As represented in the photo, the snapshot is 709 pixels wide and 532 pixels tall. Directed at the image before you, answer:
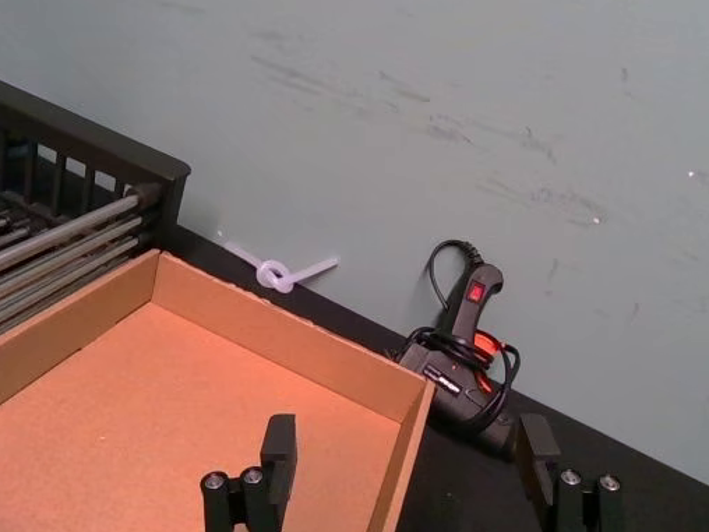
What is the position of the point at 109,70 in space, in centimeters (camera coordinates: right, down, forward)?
(-19.8, -15.9, 45.6)

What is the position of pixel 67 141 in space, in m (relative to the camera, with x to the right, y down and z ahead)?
(-0.184, -0.080, 0.363)

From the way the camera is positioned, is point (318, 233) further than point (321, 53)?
Yes

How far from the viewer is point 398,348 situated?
0.429 m

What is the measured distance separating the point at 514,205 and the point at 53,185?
31.5 centimetres

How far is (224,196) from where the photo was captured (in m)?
0.460

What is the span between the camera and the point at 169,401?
315mm

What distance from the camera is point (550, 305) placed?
39.3 cm

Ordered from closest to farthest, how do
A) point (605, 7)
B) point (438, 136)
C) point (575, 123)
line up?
point (605, 7)
point (575, 123)
point (438, 136)

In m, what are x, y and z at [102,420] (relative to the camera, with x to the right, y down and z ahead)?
(-0.130, 0.080, 0.290)

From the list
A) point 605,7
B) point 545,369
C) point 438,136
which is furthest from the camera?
point 545,369

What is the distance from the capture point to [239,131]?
17.04 inches

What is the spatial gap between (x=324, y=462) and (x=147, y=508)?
3.77 inches

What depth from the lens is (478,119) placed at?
0.365 m

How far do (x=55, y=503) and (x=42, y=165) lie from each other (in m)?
0.276

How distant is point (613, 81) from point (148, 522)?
0.349m

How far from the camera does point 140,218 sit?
35.2cm

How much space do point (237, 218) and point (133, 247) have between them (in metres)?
0.115

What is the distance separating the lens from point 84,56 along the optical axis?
18.09 inches

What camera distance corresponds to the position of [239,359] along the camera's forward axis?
1.194 ft

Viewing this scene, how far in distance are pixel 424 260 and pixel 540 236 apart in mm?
88

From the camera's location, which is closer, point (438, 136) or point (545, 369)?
point (438, 136)
